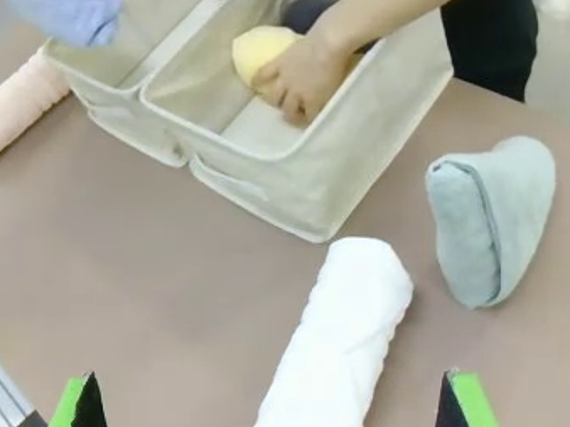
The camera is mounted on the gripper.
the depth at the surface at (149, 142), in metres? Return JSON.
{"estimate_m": 0.755}
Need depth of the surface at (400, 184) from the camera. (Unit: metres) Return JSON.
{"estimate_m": 0.642}
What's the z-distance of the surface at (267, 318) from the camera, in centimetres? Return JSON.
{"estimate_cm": 60.8}
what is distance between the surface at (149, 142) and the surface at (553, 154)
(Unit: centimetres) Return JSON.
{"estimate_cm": 48.0}
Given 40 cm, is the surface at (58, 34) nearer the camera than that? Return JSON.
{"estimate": false}
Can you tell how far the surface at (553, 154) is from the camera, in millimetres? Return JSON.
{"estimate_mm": 603}
